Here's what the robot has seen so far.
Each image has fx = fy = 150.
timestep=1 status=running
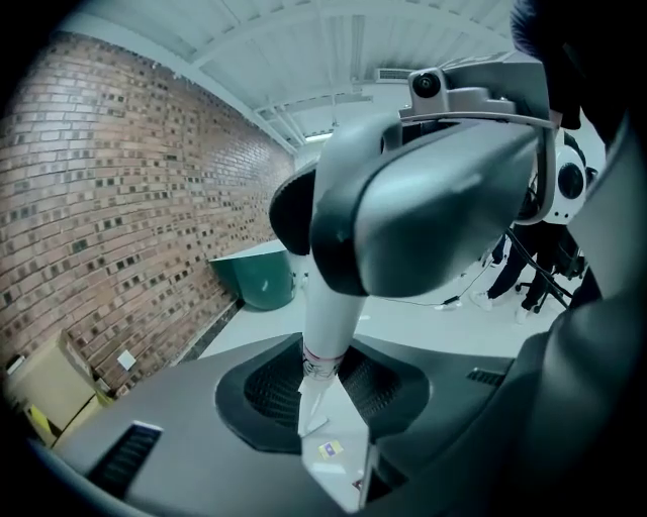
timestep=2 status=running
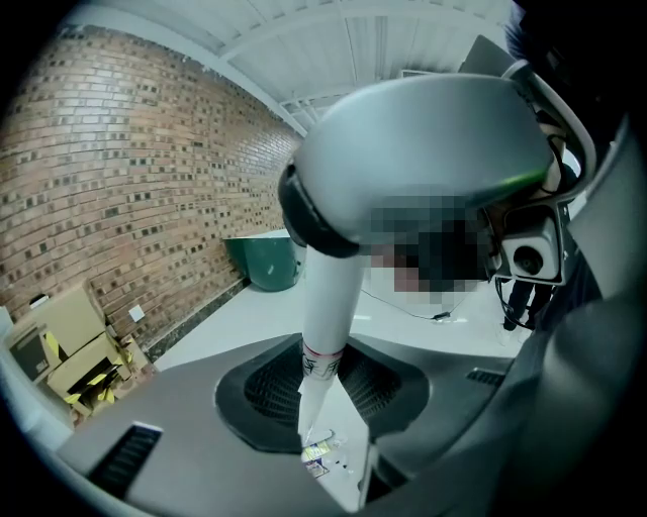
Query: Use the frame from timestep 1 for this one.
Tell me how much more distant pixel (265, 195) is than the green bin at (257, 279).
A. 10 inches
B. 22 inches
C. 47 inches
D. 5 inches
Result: C
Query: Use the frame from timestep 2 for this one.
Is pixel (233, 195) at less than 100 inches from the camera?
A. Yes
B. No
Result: A
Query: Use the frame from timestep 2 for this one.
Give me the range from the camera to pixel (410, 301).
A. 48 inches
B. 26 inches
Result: A
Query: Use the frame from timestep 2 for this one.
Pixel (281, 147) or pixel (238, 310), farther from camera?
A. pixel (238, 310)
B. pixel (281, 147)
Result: B
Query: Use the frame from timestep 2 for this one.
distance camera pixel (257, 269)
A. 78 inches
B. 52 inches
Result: B
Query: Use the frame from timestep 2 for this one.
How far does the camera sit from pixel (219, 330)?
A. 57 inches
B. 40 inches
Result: B
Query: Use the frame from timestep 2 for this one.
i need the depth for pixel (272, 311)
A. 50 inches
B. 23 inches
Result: A
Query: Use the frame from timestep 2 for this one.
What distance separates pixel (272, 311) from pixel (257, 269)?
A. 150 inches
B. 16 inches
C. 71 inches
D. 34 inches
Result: B
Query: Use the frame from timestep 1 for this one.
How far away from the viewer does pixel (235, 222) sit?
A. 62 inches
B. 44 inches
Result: A
